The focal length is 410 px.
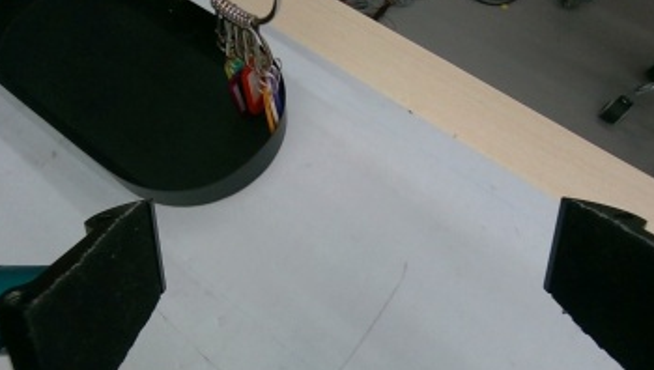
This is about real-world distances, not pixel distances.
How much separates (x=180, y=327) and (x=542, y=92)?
3.820ft

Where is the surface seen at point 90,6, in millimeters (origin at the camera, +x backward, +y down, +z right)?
(-379, -170, -225)

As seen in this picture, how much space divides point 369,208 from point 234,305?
0.118 meters

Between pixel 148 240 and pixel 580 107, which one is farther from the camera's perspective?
pixel 580 107

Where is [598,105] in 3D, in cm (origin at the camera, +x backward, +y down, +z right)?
(-112.2, -21.2, 72.9)

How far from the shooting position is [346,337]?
26.3cm

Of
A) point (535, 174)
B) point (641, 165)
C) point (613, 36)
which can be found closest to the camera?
point (535, 174)

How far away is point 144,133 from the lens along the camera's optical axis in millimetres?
321

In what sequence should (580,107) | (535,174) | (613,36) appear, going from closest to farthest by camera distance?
(535,174)
(580,107)
(613,36)

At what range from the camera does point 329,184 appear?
0.310 m

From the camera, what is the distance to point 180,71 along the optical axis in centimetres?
34.6

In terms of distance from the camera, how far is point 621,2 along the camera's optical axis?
1.282 m

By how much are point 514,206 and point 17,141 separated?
39.5cm

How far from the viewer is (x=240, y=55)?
27.4cm

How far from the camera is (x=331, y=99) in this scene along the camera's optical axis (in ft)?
1.123

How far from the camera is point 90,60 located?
1.155 ft

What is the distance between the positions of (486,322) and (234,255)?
17.7 centimetres

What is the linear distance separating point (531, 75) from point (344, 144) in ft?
3.414

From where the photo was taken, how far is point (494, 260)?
0.287 meters

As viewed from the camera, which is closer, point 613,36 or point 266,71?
point 266,71

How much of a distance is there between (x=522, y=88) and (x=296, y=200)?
41.06 inches

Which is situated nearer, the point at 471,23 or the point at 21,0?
the point at 21,0

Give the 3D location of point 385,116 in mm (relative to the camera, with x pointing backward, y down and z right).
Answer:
(-336, -55, 48)
